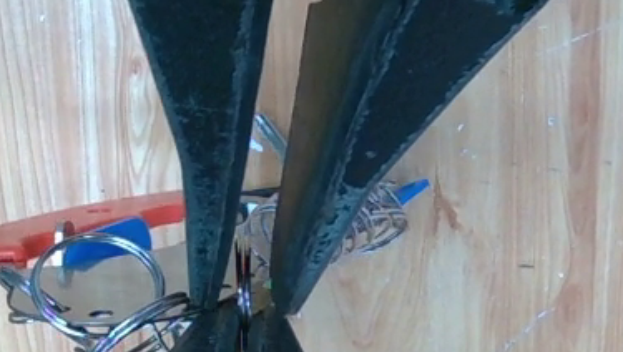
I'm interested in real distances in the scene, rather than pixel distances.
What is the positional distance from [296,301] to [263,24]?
59 mm

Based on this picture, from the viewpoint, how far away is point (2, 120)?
28.6 centimetres

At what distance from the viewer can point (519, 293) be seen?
32.3cm

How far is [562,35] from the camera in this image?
1.032ft

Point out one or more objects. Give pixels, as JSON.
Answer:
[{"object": "rings", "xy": [100, 294]}, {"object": "blue tag", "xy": [133, 234]}, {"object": "red strap", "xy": [34, 238]}]

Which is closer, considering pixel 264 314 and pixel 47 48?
pixel 264 314

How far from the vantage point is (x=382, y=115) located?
0.09 metres

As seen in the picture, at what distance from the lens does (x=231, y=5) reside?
0.253 feet

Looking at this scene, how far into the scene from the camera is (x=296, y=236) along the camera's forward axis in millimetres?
111

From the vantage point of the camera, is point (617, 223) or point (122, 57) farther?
point (617, 223)

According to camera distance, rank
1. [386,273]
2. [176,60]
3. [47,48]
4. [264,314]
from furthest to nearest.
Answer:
[386,273]
[47,48]
[264,314]
[176,60]

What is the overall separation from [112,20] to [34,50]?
3.4cm

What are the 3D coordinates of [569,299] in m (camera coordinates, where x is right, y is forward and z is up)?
(0.117, 0.326, -0.057)

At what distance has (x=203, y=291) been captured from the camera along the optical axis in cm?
12.0

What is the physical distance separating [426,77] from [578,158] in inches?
10.10

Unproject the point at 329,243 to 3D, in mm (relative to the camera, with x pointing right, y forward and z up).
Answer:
(3, 113, -11)

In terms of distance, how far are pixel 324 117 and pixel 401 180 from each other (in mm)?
215

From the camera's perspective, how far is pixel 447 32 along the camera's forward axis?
0.08 metres
